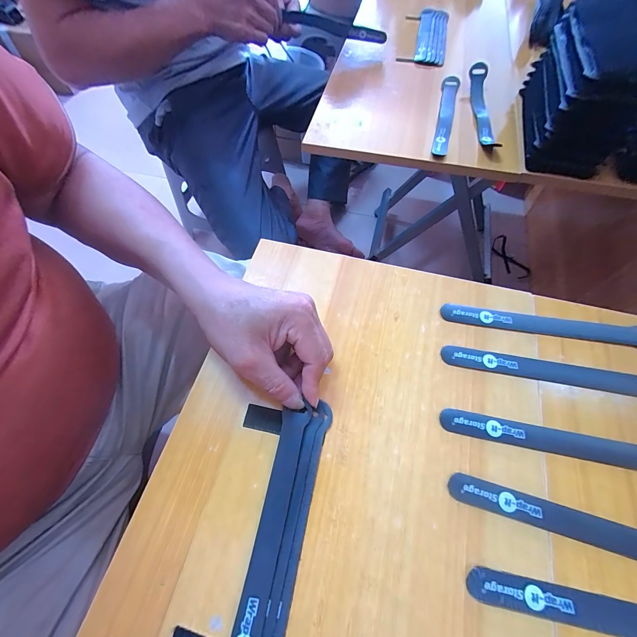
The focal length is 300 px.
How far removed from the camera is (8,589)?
26.1cm

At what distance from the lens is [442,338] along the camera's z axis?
0.945ft

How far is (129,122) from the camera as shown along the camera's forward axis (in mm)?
665

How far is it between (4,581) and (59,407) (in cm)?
16.8

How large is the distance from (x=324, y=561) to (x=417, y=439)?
0.11m

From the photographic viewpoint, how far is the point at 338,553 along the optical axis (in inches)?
8.37

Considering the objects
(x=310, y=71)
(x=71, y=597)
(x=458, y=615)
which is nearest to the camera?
(x=458, y=615)

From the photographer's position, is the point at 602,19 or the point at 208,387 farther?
the point at 602,19

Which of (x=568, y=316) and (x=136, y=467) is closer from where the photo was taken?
(x=568, y=316)

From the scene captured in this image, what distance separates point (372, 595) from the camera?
201 millimetres

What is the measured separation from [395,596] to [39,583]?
0.31 m

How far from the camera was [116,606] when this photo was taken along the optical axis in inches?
7.89

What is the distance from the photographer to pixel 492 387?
0.27m

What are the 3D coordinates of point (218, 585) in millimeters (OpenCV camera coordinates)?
(-68, 182, 204)

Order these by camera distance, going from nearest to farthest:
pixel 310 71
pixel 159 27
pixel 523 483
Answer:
pixel 523 483
pixel 159 27
pixel 310 71

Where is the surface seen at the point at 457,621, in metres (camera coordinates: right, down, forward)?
(0.090, 0.197, 0.195)

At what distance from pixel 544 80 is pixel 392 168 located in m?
0.64

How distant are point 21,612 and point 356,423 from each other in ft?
1.07

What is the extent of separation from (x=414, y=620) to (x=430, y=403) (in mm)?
143

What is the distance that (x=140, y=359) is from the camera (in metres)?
0.35

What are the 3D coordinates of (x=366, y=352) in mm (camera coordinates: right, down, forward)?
(45, 32, 282)

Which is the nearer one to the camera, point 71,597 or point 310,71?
point 71,597

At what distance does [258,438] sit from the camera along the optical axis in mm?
249
